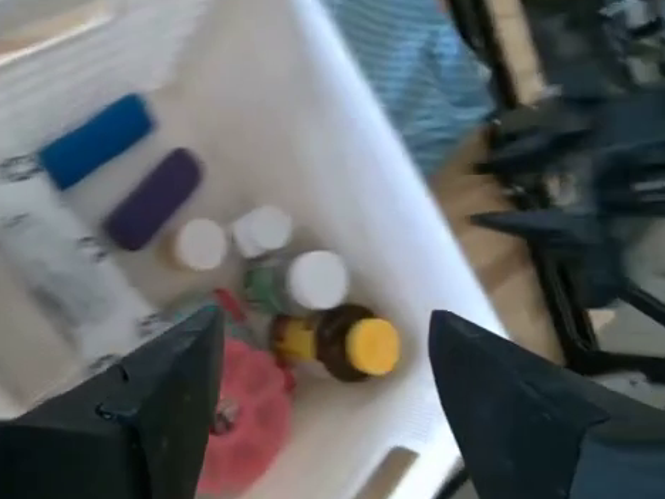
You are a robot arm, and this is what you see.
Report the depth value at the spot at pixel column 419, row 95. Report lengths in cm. Seen from the camera, the spot at pixel column 419, row 95 lies at a depth of 61.1 centimetres.
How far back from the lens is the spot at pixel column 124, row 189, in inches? The camera is separated from the spot at pixel column 124, row 189 by 16.2 inches.
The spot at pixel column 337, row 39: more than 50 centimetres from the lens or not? No
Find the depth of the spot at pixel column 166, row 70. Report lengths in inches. The camera is separated from the spot at pixel column 166, row 70 by 15.8 inches.
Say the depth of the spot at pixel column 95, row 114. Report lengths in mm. The spot at pixel column 95, row 114 lies at roughly 377 millimetres from the camera.
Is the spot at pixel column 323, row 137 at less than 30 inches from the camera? Yes
